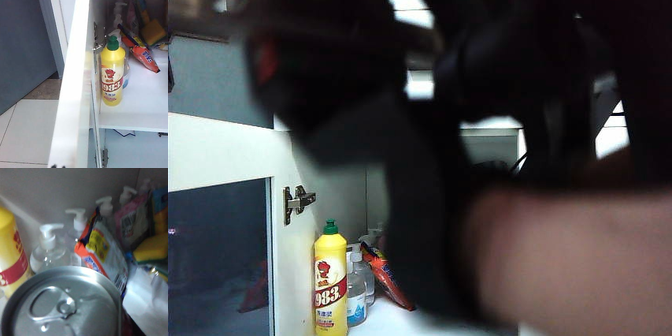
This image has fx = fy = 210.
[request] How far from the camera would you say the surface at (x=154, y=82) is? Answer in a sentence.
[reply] I'd say 72.8 centimeters.
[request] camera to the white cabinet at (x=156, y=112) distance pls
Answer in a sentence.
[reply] The camera is 64.6 centimeters from the white cabinet at (x=156, y=112).
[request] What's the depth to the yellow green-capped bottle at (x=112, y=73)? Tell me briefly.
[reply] 56.9 centimeters, roughly.
